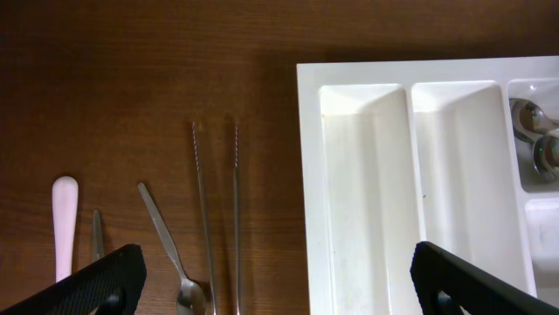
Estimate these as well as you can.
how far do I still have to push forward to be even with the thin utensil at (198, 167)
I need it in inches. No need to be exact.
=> 7 in.
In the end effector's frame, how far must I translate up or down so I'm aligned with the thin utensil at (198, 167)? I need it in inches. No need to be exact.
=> Down by 2 in.
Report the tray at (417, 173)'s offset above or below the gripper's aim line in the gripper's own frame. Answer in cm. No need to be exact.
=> Down by 4 cm.
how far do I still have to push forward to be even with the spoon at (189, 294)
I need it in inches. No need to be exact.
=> 4 in.
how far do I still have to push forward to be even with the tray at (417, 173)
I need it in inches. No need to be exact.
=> 5 in.
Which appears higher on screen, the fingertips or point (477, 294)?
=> The fingertips.
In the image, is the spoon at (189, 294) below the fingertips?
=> Yes.
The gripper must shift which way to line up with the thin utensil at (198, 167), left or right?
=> Left.
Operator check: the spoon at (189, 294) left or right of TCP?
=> Left.
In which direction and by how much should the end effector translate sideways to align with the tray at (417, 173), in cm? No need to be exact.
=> Right by 11 cm.
